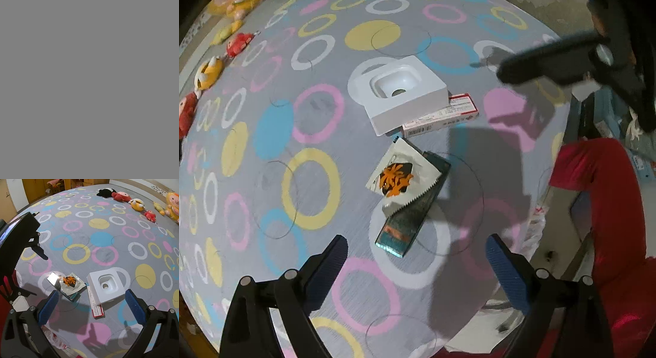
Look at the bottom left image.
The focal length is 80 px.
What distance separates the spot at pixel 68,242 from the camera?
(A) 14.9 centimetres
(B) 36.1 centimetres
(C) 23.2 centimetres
B
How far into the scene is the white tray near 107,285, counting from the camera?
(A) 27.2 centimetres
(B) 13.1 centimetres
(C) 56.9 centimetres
A
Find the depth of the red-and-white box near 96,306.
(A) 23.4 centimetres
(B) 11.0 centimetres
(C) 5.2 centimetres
A
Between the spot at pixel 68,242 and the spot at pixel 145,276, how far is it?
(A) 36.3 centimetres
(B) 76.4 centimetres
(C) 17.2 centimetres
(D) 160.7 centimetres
A
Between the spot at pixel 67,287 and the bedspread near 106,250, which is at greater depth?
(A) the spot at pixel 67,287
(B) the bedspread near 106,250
B
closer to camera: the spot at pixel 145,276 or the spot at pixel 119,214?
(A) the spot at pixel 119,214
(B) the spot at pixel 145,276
B
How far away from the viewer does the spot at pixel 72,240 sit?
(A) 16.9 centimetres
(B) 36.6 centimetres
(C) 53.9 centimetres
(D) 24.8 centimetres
B
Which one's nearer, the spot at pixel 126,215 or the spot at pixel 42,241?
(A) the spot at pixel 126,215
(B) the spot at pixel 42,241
B
